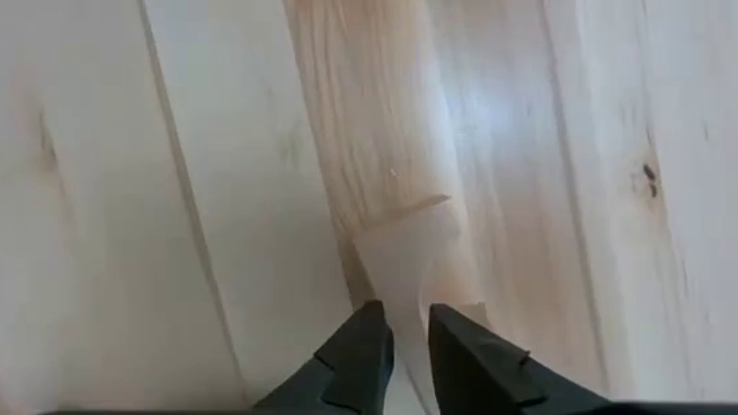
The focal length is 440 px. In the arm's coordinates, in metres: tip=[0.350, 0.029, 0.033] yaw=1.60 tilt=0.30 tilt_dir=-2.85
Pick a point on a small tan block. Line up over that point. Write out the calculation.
Small tan block: at (403, 263)
Going straight down, the gripper lands at: (406, 295)
Error right in the image: about -0.002 m
Error up in the image: about 0.011 m
Image right, in the arm's axes = (cos(yaw), sin(yaw)) = (cos(1.60), sin(1.60)) = (-0.029, 1.000)
Image up, in the arm's axes = (-sin(yaw), cos(yaw)) = (-1.000, -0.029)
Move = error right * image right + error up * image up = -0.002 * (-0.029, 1.000) + 0.011 * (-1.000, -0.029) = (-0.011, -0.002) m
Target = tip + move = (0.350, 0.029) + (-0.011, -0.002) = (0.339, 0.027) m
Length of the move = sqrt((-0.011)^2 + (-0.002)^2) = 0.011 m
Already lined up (within 0.02 m)? 0.011 < 0.02, so yes
